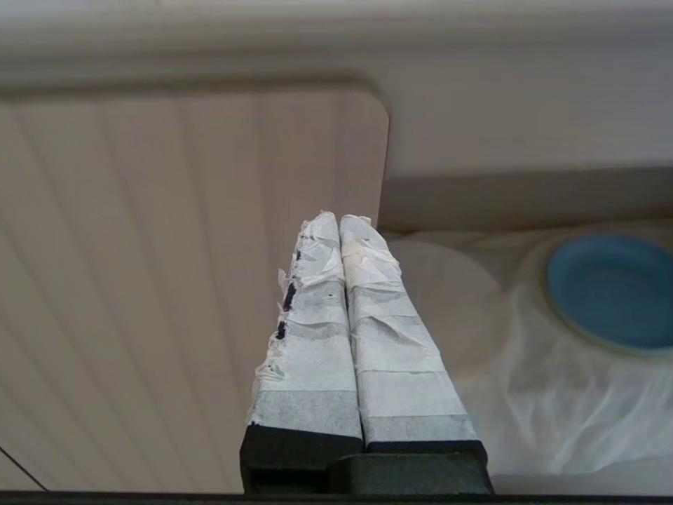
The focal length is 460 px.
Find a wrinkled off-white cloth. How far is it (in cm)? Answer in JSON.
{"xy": [581, 407], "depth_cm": 56.3}
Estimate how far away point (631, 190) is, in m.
0.741
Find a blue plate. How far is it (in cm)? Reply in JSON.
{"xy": [627, 293], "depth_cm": 62.9}
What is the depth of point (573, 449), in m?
0.605
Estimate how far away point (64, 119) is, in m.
0.253
